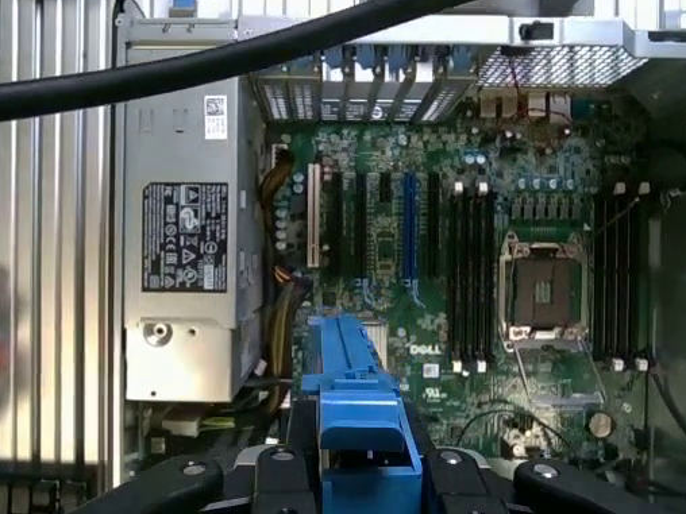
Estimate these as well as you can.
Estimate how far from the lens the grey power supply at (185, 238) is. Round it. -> 0.31 m
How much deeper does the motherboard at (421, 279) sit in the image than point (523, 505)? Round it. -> 0.36 m
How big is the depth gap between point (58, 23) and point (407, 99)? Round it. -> 0.07 m
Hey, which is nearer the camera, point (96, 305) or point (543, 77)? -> point (543, 77)
